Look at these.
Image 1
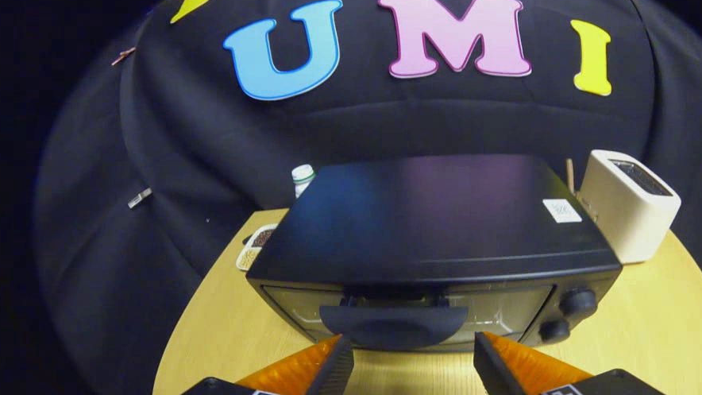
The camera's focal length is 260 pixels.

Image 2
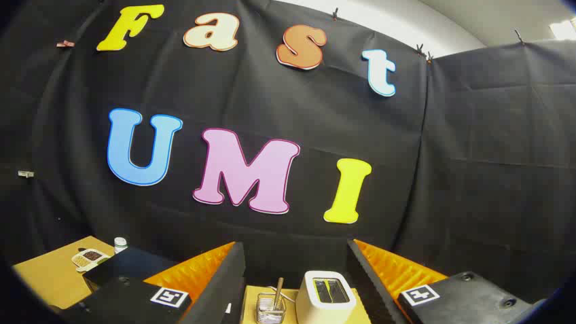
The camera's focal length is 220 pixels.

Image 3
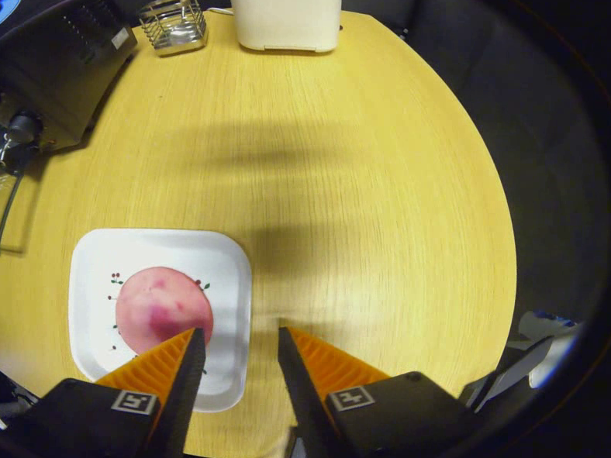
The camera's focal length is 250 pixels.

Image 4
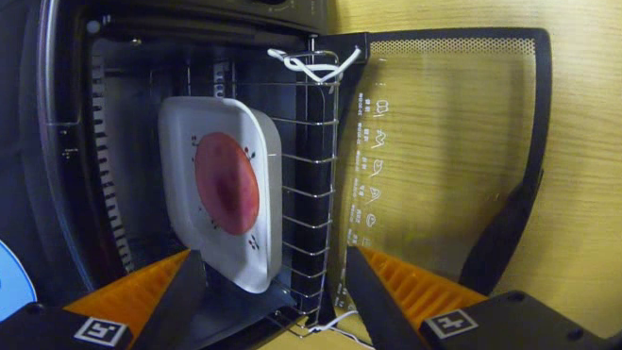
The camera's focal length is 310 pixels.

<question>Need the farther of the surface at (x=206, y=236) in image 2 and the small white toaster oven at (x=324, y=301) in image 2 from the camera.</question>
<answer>the surface at (x=206, y=236) in image 2</answer>
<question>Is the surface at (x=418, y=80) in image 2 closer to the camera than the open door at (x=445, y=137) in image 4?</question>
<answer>no</answer>
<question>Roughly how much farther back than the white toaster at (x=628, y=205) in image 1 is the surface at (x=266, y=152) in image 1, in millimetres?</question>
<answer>559 mm</answer>
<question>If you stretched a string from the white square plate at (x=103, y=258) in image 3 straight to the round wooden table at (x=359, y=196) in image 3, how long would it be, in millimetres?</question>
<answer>222 mm</answer>
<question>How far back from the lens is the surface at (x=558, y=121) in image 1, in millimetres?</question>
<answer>568 mm</answer>
